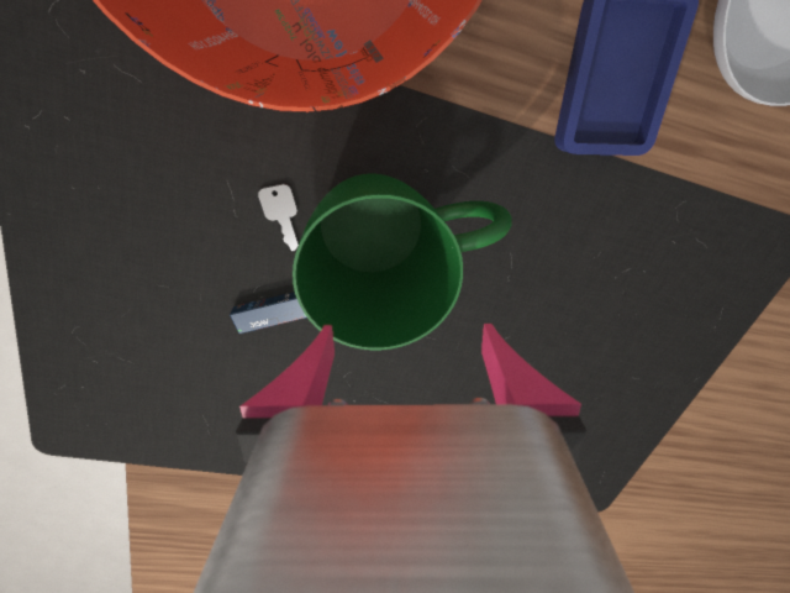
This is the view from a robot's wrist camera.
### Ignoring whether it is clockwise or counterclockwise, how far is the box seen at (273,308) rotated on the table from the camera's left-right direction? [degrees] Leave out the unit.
12

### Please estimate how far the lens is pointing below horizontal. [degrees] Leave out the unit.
62

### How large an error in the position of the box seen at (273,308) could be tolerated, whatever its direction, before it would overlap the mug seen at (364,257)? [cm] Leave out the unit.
2.5

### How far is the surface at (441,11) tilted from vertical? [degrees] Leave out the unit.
19

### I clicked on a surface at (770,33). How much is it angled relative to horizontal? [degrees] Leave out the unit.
0

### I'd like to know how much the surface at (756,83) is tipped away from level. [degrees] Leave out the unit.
37

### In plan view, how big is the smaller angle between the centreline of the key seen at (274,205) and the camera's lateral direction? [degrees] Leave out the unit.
80

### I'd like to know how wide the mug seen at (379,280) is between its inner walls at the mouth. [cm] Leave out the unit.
8.3

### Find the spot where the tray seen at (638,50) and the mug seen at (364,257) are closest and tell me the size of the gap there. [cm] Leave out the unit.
6.3

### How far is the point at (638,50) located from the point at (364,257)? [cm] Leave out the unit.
21.5

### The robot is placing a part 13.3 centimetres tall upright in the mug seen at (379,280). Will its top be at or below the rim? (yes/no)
No

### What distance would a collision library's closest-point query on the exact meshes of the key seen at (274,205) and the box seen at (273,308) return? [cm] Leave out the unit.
3.2

